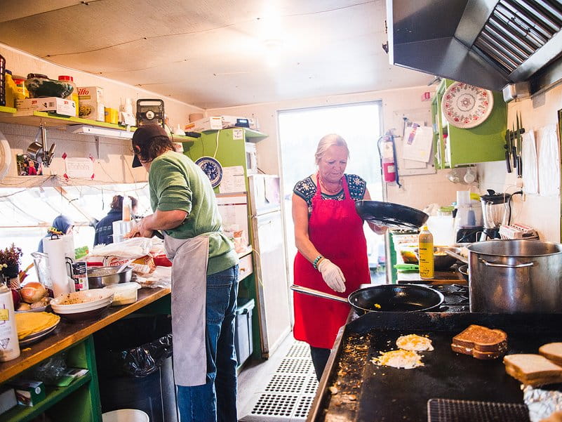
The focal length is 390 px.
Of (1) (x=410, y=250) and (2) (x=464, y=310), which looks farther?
(1) (x=410, y=250)

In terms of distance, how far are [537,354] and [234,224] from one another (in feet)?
9.42

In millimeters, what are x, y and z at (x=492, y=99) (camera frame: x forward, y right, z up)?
(2530, 1381, 729)

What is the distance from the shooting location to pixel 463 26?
5.38 feet

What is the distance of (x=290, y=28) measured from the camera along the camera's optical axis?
244 cm

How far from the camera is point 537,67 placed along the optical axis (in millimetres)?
1560

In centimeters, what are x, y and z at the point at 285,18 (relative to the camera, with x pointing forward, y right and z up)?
(228, 3, 111)

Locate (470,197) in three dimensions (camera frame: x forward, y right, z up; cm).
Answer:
(322, 158, 11)

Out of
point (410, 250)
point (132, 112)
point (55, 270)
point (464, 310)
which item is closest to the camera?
point (464, 310)

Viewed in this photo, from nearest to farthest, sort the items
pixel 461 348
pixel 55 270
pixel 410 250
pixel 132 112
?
pixel 461 348 < pixel 55 270 < pixel 410 250 < pixel 132 112

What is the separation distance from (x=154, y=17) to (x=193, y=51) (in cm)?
58

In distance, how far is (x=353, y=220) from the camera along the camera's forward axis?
89.2 inches

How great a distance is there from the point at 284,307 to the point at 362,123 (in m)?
2.52

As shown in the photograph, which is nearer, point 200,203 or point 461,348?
point 461,348

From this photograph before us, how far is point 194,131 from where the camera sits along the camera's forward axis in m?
3.84

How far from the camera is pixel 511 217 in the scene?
2424mm

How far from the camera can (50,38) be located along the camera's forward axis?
2.34 m

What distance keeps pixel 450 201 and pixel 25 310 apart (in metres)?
3.83

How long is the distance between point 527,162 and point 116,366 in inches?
97.1

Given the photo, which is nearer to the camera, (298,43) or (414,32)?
(414,32)

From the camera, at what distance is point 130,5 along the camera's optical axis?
1.99m

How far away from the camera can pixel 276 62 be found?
10.2 ft

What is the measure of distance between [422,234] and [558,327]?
0.80 m
